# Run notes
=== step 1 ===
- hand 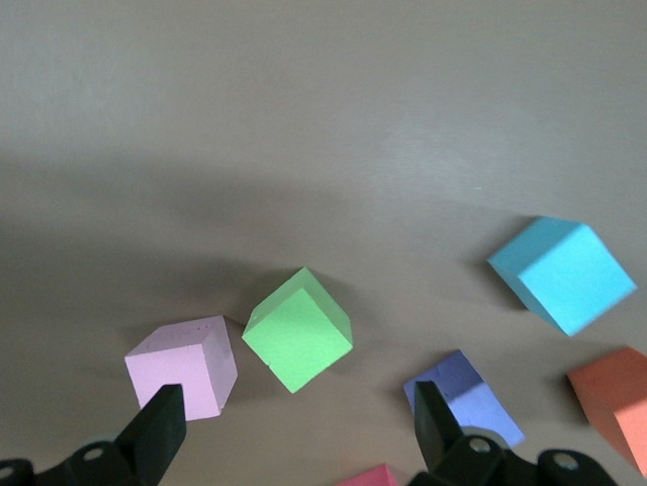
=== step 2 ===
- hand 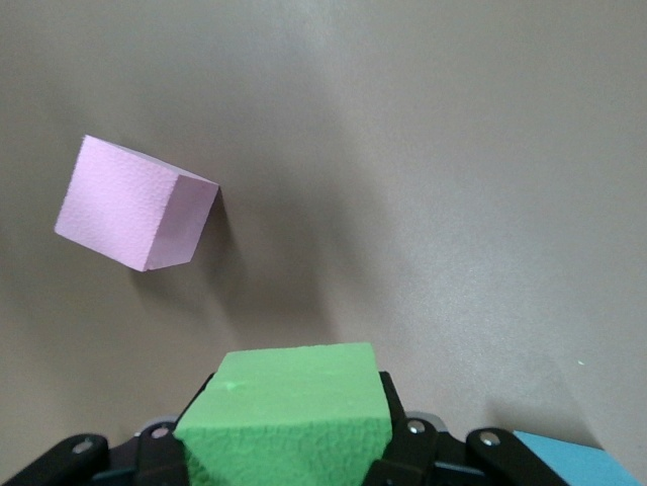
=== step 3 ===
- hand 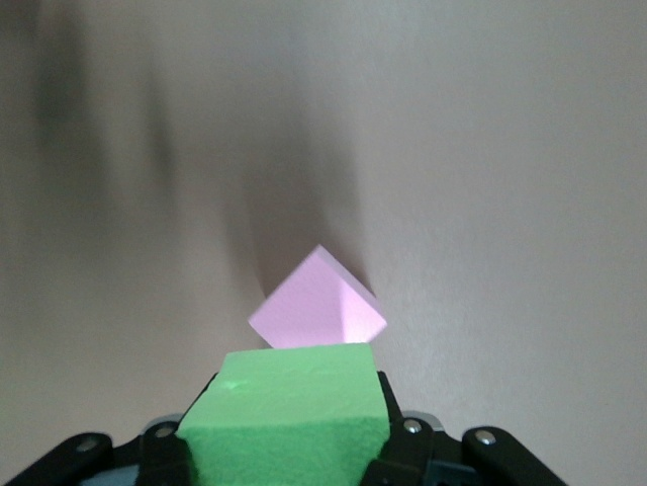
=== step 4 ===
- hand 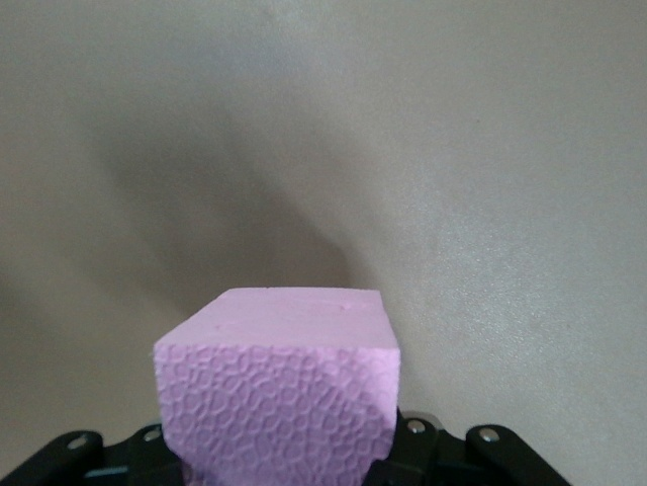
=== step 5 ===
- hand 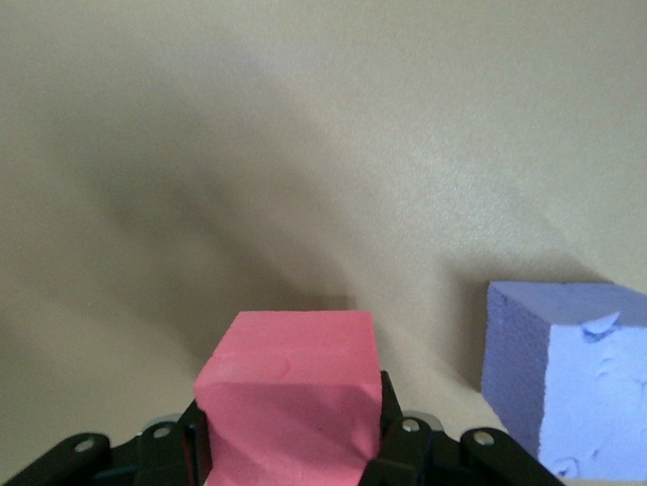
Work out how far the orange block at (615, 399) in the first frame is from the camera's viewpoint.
Roughly 0.30 metres from the viewpoint.

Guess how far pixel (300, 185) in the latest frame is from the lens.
It's about 0.19 metres away.

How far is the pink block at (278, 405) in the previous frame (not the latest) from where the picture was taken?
I'd say 0.10 metres.

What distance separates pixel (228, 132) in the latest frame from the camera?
Close to 0.18 metres.

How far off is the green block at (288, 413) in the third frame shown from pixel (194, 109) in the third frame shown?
0.25 metres

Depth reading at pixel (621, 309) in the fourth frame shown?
Roughly 0.19 metres.

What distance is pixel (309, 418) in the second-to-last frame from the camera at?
Its depth is about 0.10 metres.

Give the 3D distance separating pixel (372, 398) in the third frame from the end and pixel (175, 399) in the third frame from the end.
0.24 metres or so.

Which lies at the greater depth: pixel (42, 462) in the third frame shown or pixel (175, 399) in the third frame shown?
That's pixel (175, 399) in the third frame shown.

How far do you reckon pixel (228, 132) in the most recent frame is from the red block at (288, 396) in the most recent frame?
approx 0.12 metres

